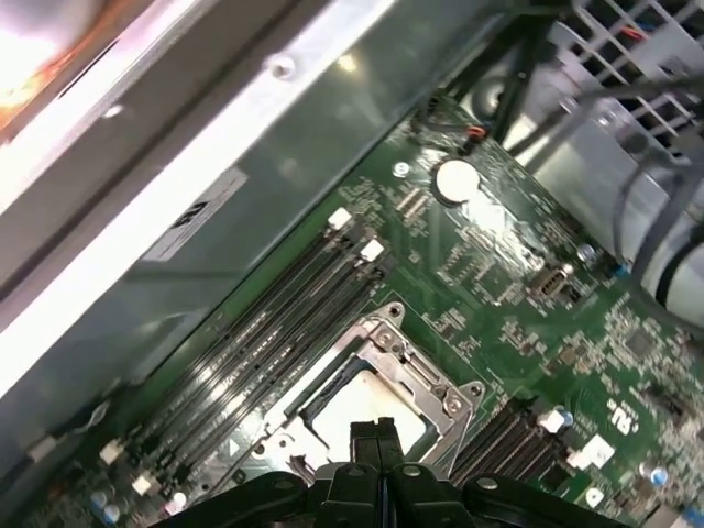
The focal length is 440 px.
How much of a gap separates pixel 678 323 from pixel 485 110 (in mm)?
143

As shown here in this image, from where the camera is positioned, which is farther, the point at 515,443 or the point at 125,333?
the point at 515,443

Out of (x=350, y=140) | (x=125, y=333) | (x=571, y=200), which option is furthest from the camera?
(x=571, y=200)

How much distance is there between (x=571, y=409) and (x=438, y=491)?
0.489 ft

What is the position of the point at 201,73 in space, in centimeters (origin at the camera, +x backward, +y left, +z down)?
(-6.4, 2.2, -2.9)

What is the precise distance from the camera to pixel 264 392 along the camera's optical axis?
0.692 ft

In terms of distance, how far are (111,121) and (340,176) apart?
15.0 centimetres

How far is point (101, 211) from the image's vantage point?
0.064 meters

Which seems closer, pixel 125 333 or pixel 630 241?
pixel 125 333

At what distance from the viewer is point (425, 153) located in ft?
0.708

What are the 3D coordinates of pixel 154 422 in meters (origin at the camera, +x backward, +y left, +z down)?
(-0.208, 0.094, 0.074)

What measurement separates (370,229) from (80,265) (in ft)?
0.522

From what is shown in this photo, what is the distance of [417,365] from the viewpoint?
20.7cm

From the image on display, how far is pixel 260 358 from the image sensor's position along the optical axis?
21.0cm

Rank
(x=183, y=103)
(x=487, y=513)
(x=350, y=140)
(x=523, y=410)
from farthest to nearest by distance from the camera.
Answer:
(x=523, y=410) > (x=350, y=140) > (x=487, y=513) > (x=183, y=103)

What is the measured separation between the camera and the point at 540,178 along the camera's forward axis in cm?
23.1

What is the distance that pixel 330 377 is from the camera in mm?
207

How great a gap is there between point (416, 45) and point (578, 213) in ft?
0.464

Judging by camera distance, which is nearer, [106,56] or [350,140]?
[350,140]

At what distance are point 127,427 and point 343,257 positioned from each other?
13.2cm

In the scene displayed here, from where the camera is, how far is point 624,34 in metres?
0.192

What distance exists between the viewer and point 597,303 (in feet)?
0.712

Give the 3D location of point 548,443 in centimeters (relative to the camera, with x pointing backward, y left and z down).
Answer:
(-20.7, -9.5, 8.4)
